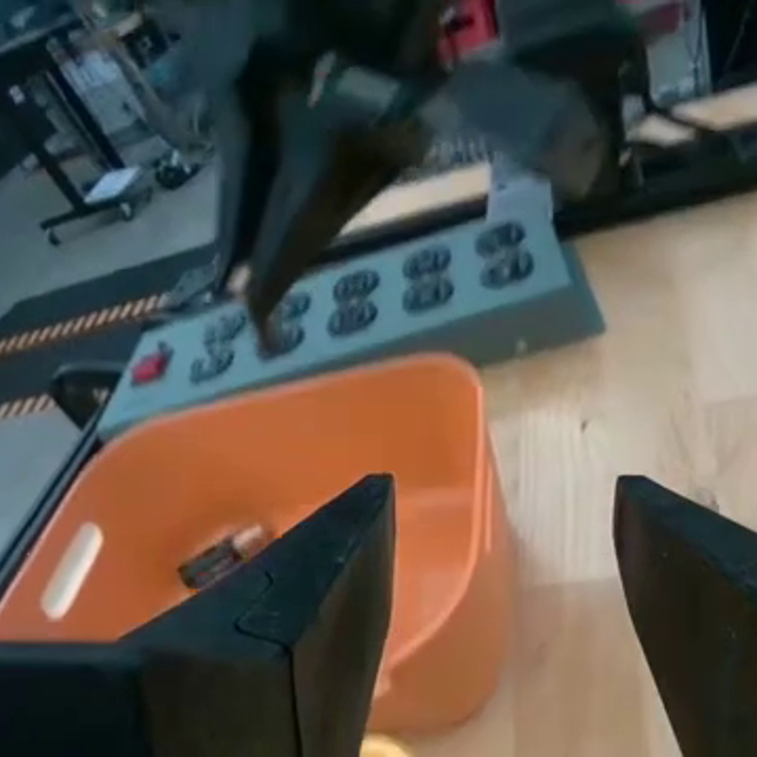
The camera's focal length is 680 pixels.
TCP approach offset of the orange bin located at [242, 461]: 0.217 meters
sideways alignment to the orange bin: 0.120 meters left
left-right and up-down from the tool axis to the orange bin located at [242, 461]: 0.120 meters left, then 0.100 meters down
